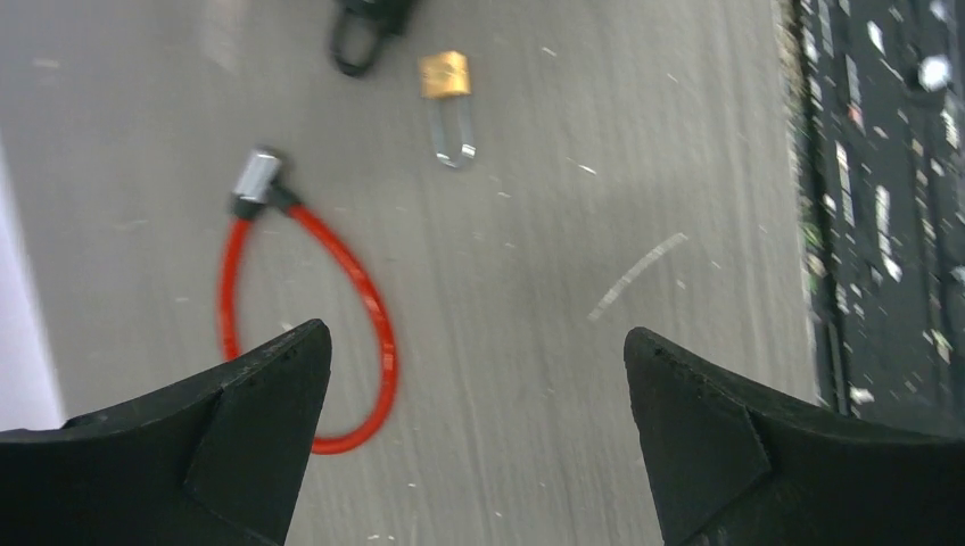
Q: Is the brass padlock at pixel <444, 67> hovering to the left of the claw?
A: yes
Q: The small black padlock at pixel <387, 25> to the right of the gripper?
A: no
